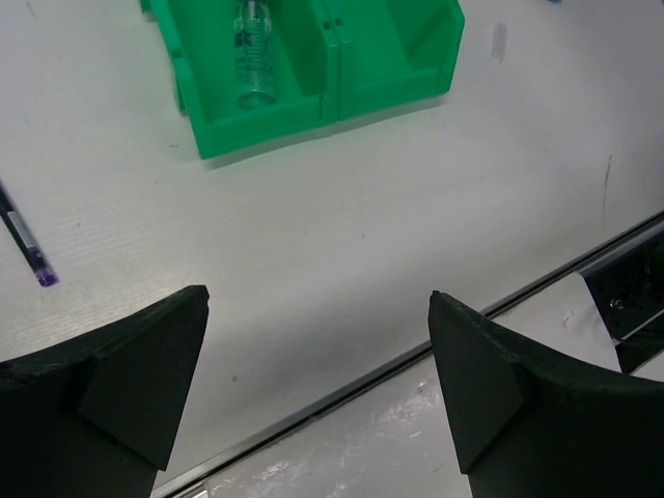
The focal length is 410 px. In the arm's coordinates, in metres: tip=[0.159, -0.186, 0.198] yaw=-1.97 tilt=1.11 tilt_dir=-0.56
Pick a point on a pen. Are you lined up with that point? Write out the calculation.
Pen: at (24, 239)
Where the gripper would land, going straight down: (255, 317)
Error right in the image ≈ -0.165 m
Error up in the image ≈ 0.052 m
Image right, in the arm's axes = (cos(yaw), sin(yaw)) = (cos(-1.97), sin(-1.97)) = (-0.389, -0.921)
Image up, in the arm's axes = (-sin(yaw), cos(yaw)) = (0.921, -0.389)
Move = error right × image right + error up × image up = -0.165 × (-0.389, -0.921) + 0.052 × (0.921, -0.389) = (0.112, 0.132) m
New position = tip + move = (0.159, -0.186) + (0.112, 0.132) = (0.271, -0.054) m
Distance to move = √(0.112² + 0.132²) = 0.173 m
Lined up (within 0.02 m)? 0.173 ≥ 0.02, so no
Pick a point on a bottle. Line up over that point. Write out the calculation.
Bottle: at (254, 72)
Where the gripper would land, going straight down: (255, 317)
Error right in the image ≈ -0.013 m
Error up in the image ≈ 0.200 m
Image right, in the arm's axes = (cos(yaw), sin(yaw)) = (cos(-1.97), sin(-1.97)) = (-0.389, -0.921)
Image up, in the arm's axes = (-sin(yaw), cos(yaw)) = (0.921, -0.389)
Move = error right × image right + error up × image up = -0.013 × (-0.389, -0.921) + 0.200 × (0.921, -0.389) = (0.189, -0.066) m
New position = tip + move = (0.159, -0.186) + (0.189, -0.066) = (0.348, -0.252) m
Distance to move = √(0.189² + (-0.066)²) = 0.200 m
Lined up before the move (within 0.02 m)? 0.200 ≥ 0.02, so no
